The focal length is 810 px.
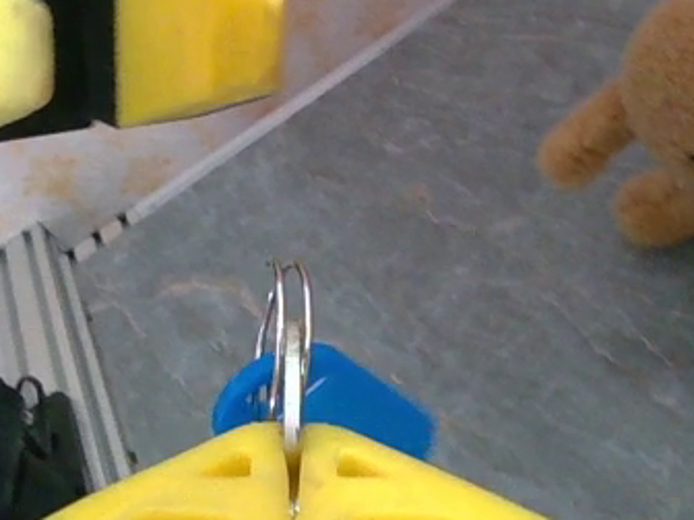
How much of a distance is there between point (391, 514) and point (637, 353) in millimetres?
432

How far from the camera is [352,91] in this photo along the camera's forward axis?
705 millimetres

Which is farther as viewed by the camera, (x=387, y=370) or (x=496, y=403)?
(x=387, y=370)

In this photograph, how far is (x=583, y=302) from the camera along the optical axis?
19.89 inches

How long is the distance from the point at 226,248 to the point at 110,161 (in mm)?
192

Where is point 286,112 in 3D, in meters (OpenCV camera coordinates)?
(-0.056, -0.135, 0.724)

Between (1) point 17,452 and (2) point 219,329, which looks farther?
(2) point 219,329

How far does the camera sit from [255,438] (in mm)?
88

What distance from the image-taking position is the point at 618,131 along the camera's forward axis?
395mm

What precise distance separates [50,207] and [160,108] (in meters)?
0.644

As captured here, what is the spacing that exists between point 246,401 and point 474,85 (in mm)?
569

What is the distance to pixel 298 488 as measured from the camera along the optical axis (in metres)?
0.079

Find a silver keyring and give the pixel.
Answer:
(290,331)

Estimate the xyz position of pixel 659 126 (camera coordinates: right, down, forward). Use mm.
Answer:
(134, -58, 349)

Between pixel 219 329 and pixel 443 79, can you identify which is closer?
pixel 219 329

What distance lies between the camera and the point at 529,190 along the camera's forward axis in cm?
56.9

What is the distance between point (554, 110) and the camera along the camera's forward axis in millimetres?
602

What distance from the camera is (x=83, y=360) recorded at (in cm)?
63.9
